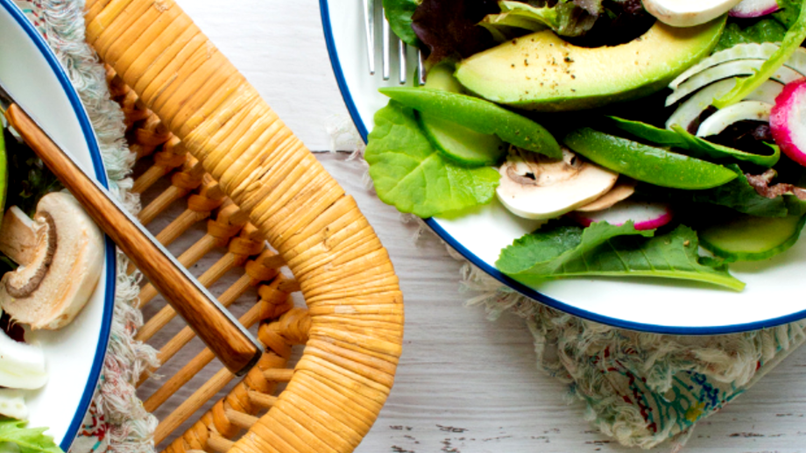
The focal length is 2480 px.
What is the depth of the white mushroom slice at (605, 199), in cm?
85.0
